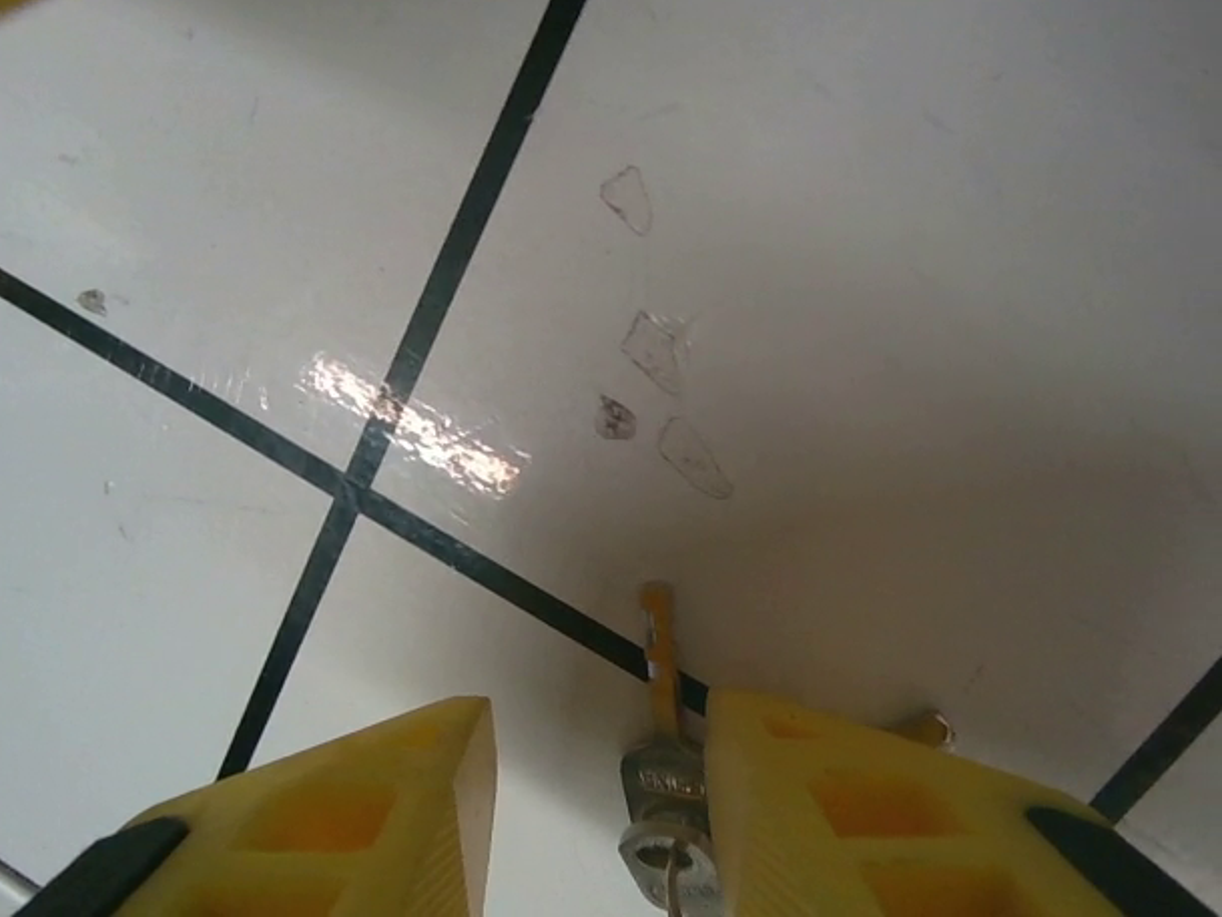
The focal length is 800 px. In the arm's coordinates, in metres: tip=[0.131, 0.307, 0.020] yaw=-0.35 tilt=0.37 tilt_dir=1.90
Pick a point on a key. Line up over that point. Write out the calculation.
Key: at (659, 767)
Where the gripper would land: (616, 689)
Gap right in the image: about 0.006 m
Gap up in the image: about -0.010 m
Image right, in the arm's axes = (cos(yaw), sin(yaw)) = (cos(-0.35), sin(-0.35)) = (0.939, -0.343)
Image up, in the arm's axes = (-sin(yaw), cos(yaw)) = (0.343, 0.939)
Move = gap right * image right + gap up * image up = 0.006 * (0.939, -0.343) + (-0.010) * (0.343, 0.939) = (0.002, -0.011) m
Goal = tip + move = (0.131, 0.307) + (0.002, -0.011) = (0.133, 0.296) m
Length of the move = sqrt(0.002^2 + (-0.011)^2) = 0.011 m
Lined up before the move (within 0.02 m)? 0.011 < 0.02, so yes
